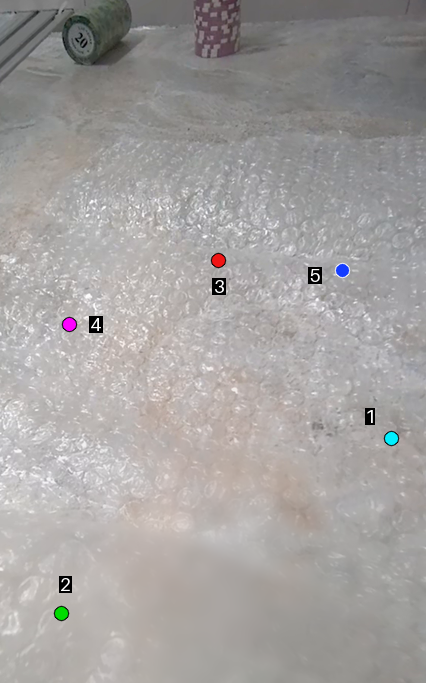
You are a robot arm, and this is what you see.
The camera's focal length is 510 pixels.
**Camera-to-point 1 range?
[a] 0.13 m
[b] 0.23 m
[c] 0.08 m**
[b]

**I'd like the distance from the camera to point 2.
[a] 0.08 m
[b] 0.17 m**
[b]

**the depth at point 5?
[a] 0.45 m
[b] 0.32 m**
[b]

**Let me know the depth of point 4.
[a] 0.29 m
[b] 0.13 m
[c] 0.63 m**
[a]

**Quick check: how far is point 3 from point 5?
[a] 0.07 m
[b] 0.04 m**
[a]

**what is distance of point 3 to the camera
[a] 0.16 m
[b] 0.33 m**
[b]

